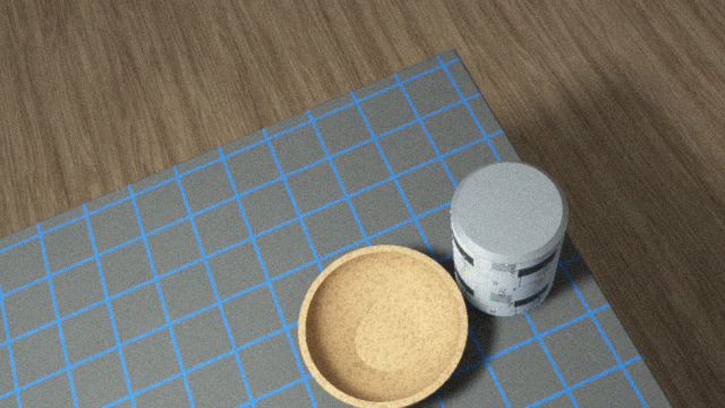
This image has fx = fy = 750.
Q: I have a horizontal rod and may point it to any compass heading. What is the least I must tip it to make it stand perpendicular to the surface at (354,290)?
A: 47 deg
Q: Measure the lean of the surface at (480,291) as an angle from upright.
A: 0 deg
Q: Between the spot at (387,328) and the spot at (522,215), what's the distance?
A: 14.9 cm
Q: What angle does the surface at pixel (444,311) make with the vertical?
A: 40 deg
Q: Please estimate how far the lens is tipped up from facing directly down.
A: 28 deg
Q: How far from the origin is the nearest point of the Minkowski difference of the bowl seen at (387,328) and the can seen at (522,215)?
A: 0.6 cm
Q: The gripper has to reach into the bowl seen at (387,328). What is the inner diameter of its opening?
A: 10.9 cm
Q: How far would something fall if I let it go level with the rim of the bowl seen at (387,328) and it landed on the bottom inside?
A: 3.8 cm
